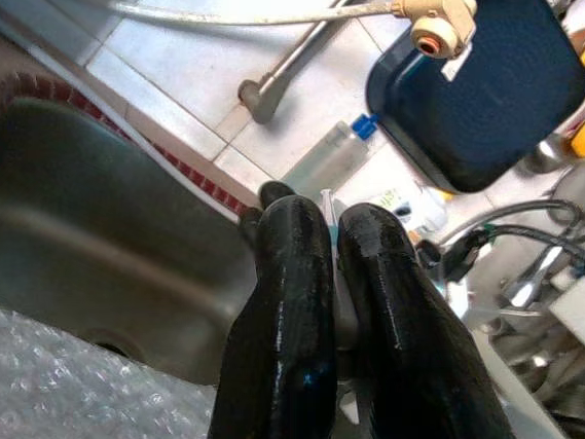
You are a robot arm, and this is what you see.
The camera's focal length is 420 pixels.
Q: What's the difference between how far pixel (517, 134) is and how far pixel (121, 179) is from the camera in centimeters? Answer in a sentence.
A: With pixel (121, 179) set to zero depth, pixel (517, 134) sits at 11.7 cm.
Q: Need the closer of pixel (166, 259) and pixel (135, 157) to the camera. Answer in a sentence.
A: Of pixel (166, 259) and pixel (135, 157), the lower depth value goes to pixel (135, 157).
Q: the depth at pixel (443, 159) in centimeters? Tell me briefly.
A: By my estimate, pixel (443, 159) is 58.7 cm from the camera.
Q: Estimate the distance between the camera and pixel (495, 2). (in centimeters) Answer in a sentence.
A: Seen from the camera, pixel (495, 2) lies at a depth of 48.2 cm.
Q: How far is it from pixel (46, 47) over to pixel (166, 259) in centimeters? Answer in a sentence.
A: Taking depth into account, pixel (46, 47) and pixel (166, 259) are 27.1 cm apart.
Q: Next, the distance between pixel (517, 134) and pixel (443, 159). (in centimeters) Tell me briefly.
A: Straight-line distance, pixel (517, 134) to pixel (443, 159): 11.2 cm.
